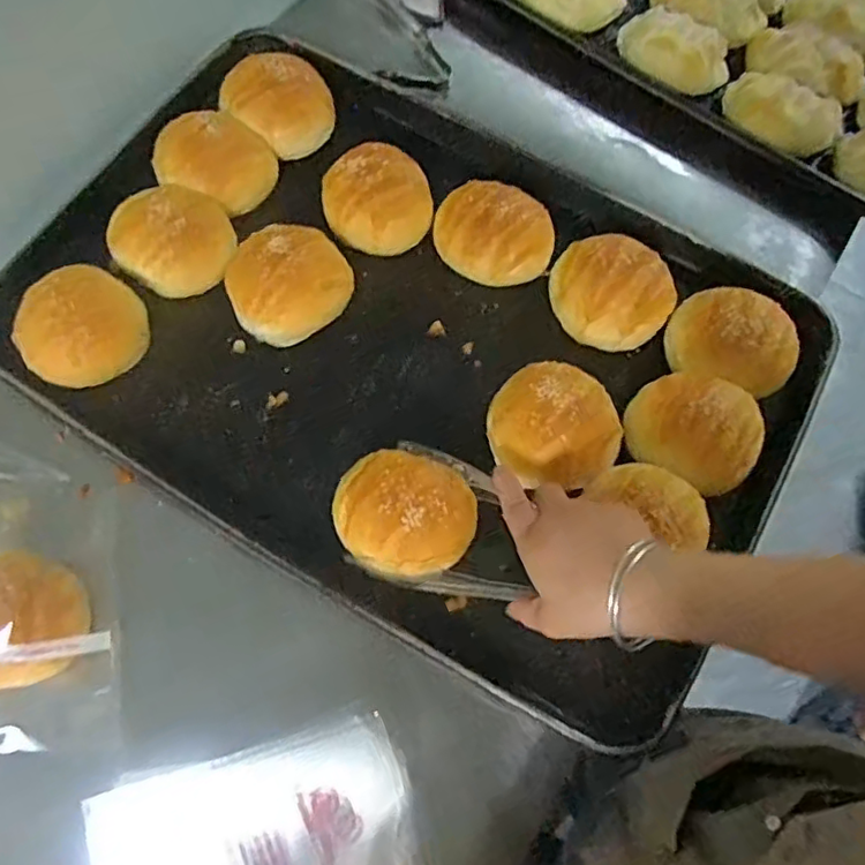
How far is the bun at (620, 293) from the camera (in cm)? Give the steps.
Edges: (548, 293), (677, 293)
Physical size ≈ 10.6 cm
Size in pixels = 677 - 548 = 129 px
Focal length ≈ 690 px
Distance from the camera = focal length × physical size / size in pixels = 690 × 10.6 / 129 = 56.7 cm
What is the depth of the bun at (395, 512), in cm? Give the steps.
Edges: (331, 512), (477, 512)
Physical size ≈ 10.1 cm
Size in pixels = 477 - 331 = 146 px
Distance from the camera = focal length × physical size / size in pixels = 690 × 10.1 / 146 = 47.7 cm
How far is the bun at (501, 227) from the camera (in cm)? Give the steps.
Edges: (432, 234), (555, 234)
Physical size ≈ 10.2 cm
Size in pixels = 555 - 432 = 123 px
Distance from the camera = focal length × physical size / size in pixels = 690 × 10.2 / 123 = 57.2 cm
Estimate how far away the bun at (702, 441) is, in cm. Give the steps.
Edges: (634, 396), (757, 461)
Physical size ≈ 10.4 cm
Size in pixels = √((757 - 634)² + (461 - 396)²) = 139 px
Distance from the camera = focal length × physical size / size in pixels = 690 × 10.4 / 139 = 51.6 cm
